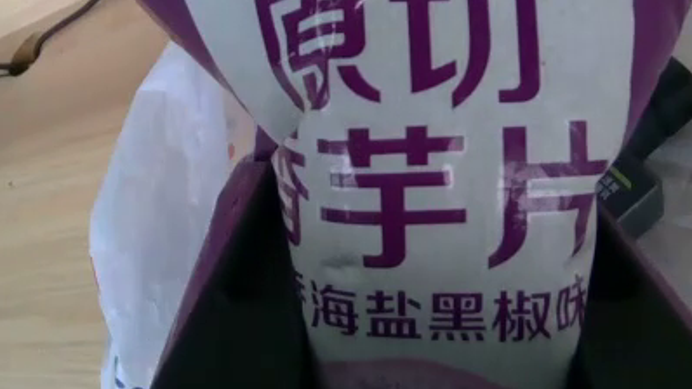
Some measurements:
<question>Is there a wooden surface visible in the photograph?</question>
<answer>Yes, a light wooden surface is visible on the left side.</answer>
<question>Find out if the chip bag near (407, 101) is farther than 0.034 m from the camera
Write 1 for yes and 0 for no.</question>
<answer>1</answer>
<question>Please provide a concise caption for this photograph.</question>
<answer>A purple and white snack package with Chinese text is seen up close above a wooden surface.</answer>
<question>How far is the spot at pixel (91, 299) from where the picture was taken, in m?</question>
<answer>0.330 m</answer>
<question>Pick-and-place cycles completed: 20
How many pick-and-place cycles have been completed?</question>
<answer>A total of 20 pick-and-place cycles have been completed.</answer>
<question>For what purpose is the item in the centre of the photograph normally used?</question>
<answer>It is normally used to hold and preserve snack chips until they are eaten.</answer>
